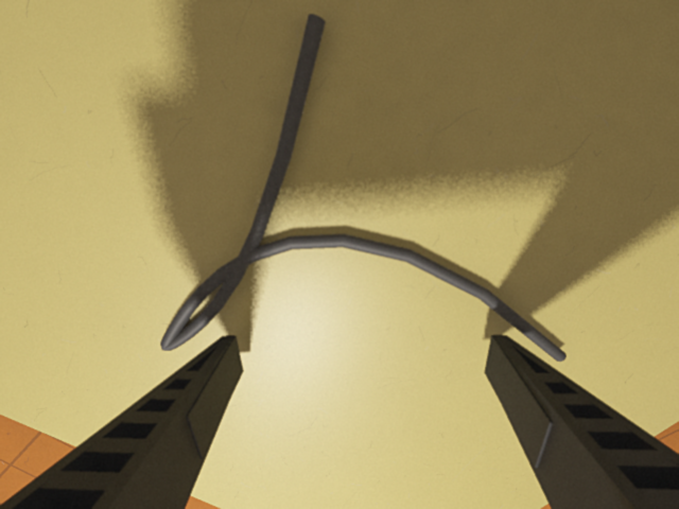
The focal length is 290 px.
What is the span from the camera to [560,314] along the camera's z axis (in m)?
0.12

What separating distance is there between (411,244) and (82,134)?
0.12m

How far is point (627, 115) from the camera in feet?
0.29

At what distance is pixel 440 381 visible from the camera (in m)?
0.13

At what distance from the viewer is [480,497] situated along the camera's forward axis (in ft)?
0.51

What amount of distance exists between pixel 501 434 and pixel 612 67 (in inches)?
5.96

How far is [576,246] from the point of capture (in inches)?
4.14

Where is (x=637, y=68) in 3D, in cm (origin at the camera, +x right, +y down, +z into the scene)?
(8.8, -5.5, 8.6)

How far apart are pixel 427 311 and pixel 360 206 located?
50 millimetres

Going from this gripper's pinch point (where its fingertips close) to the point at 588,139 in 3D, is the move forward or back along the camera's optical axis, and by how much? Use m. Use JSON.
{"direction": "back", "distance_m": 0.019}

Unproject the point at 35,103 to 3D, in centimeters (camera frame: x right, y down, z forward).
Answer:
(-9.5, -4.7, 9.0)

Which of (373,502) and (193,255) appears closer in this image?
(193,255)

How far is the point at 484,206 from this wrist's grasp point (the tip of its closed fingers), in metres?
0.07

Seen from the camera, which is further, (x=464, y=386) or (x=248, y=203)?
(x=464, y=386)

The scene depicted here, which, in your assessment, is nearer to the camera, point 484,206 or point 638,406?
point 484,206

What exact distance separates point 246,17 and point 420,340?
125mm

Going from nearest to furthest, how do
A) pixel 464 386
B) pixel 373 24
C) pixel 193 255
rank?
pixel 373 24, pixel 193 255, pixel 464 386

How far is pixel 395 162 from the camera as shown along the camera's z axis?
0.313ft

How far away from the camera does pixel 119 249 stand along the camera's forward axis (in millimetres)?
107

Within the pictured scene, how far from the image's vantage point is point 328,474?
0.491ft

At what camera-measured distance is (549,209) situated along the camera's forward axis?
0.10 m

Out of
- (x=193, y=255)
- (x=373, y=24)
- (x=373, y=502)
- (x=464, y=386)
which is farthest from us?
(x=373, y=502)

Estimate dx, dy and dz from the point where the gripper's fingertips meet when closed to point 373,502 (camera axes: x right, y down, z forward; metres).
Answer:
(0.011, 0.096, 0.045)

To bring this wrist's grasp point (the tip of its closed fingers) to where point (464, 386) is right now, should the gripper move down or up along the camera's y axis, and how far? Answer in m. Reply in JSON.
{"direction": "down", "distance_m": 0.020}

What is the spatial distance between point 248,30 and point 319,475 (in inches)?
7.56

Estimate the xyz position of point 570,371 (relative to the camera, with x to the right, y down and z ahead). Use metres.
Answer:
(0.100, 0.051, 0.125)

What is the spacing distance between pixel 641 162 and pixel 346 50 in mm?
102
